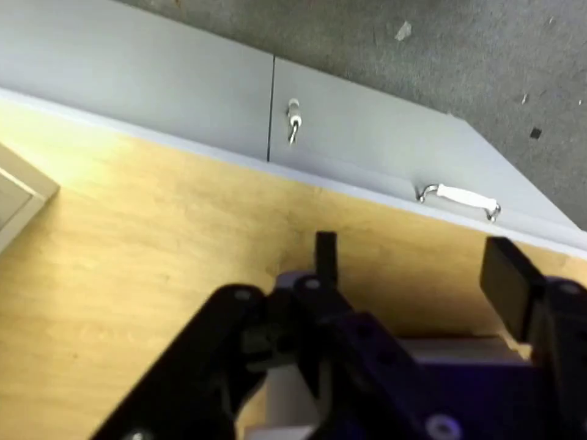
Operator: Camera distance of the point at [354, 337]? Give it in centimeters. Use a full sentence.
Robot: The distance between the lens and the point at [354, 337] is 9 cm.
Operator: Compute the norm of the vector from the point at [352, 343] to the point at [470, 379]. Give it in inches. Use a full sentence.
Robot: A straight line from the point at [352, 343] to the point at [470, 379] would be 1 in long.
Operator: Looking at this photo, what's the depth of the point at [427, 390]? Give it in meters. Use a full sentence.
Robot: Seen from the camera, the point at [427, 390] lies at a depth of 0.07 m.
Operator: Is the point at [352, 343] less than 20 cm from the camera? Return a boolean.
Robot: True
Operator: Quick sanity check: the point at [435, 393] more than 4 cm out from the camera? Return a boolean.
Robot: True
